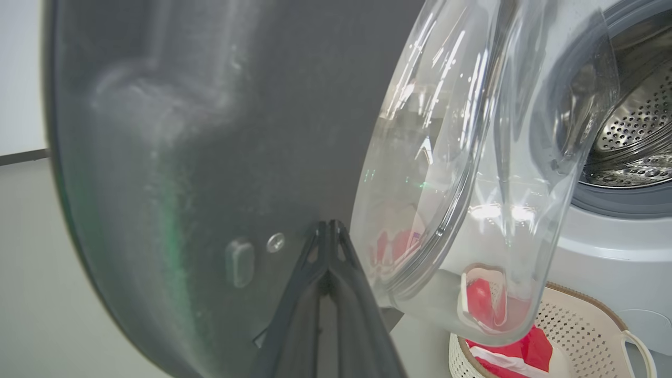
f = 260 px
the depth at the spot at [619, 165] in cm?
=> 37.3 centimetres
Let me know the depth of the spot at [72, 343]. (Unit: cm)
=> 44.3 centimetres
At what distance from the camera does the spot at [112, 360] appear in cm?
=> 44.0 centimetres
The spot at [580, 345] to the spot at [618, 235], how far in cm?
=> 21.8 centimetres
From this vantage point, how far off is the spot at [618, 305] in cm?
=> 45.3 centimetres
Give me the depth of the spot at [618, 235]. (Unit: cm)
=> 41.0 centimetres
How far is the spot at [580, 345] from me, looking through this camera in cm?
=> 45.3 centimetres
